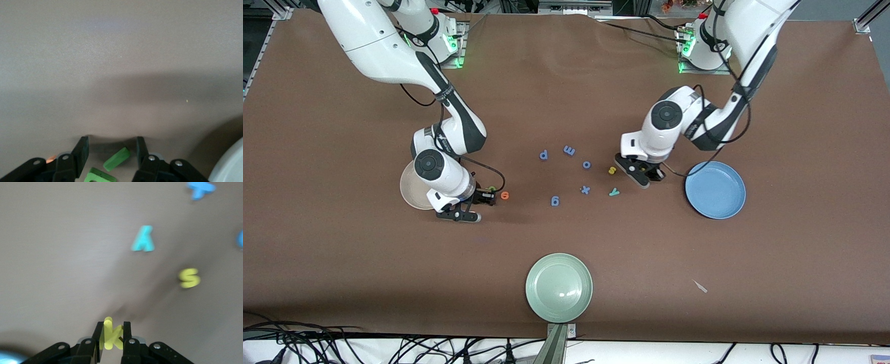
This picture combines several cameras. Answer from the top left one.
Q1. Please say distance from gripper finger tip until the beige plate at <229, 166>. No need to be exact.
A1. 11cm in a straight line.

